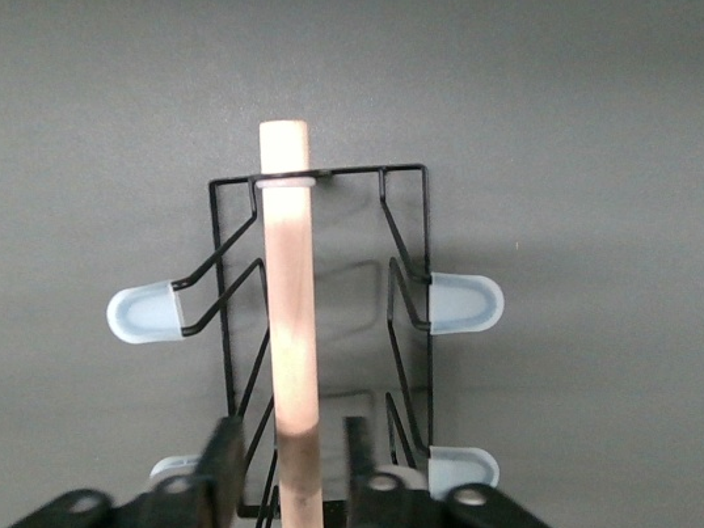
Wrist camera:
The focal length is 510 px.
* **jaw tip to the handle at (293,349) distance:** 4.4 centimeters.
